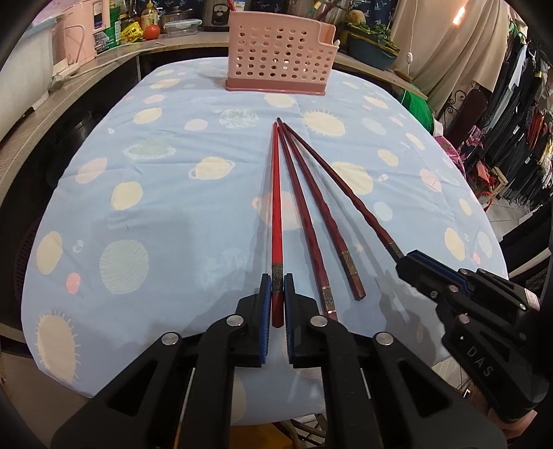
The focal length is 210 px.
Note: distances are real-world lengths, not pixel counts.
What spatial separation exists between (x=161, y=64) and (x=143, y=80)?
0.317 m

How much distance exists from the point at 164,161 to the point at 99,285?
5.40 inches

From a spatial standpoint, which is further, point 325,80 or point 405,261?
point 325,80

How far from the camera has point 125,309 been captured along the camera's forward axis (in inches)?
4.44

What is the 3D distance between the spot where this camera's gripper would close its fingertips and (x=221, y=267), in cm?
4.2

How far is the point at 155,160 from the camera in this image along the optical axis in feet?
0.622

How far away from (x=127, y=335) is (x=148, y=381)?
0.297ft

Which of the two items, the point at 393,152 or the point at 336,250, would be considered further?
the point at 393,152

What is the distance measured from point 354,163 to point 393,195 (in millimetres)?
60

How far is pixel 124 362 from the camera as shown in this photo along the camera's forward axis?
0.303 feet

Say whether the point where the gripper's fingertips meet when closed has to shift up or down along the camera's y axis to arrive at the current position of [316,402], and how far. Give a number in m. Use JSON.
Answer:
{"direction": "down", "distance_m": 0.084}

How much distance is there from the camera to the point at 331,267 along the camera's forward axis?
6.23 inches

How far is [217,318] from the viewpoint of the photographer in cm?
12.6

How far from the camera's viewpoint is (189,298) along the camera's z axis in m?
0.129

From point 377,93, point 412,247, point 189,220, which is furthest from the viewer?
point 377,93

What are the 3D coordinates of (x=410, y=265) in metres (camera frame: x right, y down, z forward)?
(0.093, 0.029, 0.125)

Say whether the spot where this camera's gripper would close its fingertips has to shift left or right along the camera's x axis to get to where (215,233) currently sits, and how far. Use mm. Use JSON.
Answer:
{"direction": "left", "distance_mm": 47}

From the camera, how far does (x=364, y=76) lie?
0.607 m

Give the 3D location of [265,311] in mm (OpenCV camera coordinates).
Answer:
(-5, 39, 89)

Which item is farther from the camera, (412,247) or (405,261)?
(412,247)

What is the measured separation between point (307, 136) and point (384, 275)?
7.21 inches

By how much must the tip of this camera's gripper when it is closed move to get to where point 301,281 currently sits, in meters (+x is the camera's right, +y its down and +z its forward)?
(0.018, 0.006, 0.018)

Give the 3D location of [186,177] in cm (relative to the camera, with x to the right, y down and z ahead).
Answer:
(-8.5, -4.3, 18.3)

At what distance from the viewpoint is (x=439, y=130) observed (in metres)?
0.844

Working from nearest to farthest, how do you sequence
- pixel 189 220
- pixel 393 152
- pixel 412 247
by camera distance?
pixel 189 220 → pixel 412 247 → pixel 393 152

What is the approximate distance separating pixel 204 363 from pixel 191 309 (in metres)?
0.084

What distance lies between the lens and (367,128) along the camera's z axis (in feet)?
0.963
